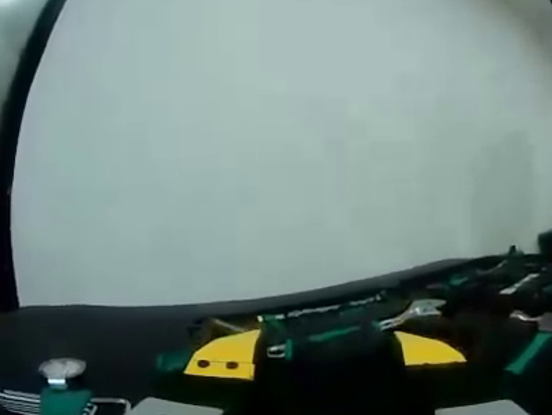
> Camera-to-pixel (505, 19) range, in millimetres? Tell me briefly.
Close to 1094 millimetres.
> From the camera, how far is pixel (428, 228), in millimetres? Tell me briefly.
773 millimetres from the camera.
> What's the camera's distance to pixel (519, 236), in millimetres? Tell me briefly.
902 millimetres.
